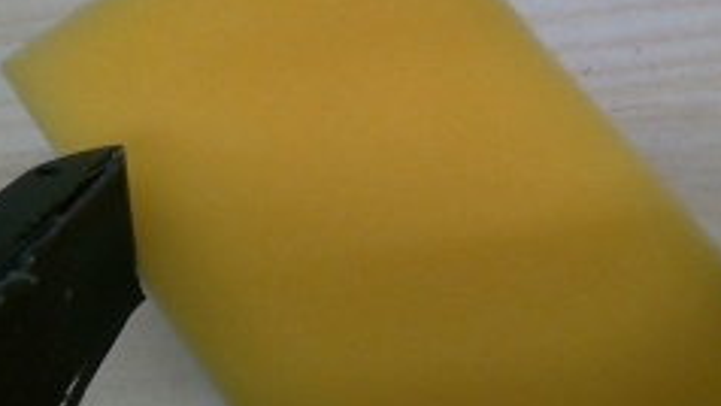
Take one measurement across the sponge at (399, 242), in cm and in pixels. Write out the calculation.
Physical span ~ 6.6 cm
Opposite edges: (213, 374), (592, 107)
Span in the image = sqrt((592 - 213)**2 + (374 - 107)**2) = 464 px
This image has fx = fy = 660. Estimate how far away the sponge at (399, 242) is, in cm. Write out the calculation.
Depth = focal length * physical span / span in the image = 660 * 6.6 / 464 = 9.4 cm
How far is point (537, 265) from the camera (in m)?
0.091
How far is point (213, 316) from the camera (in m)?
0.091
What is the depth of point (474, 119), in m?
0.095
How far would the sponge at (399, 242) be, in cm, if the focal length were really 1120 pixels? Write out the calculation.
Depth = focal length * physical span / span in the image = 1120 * 6.6 / 464 = 15.9 cm
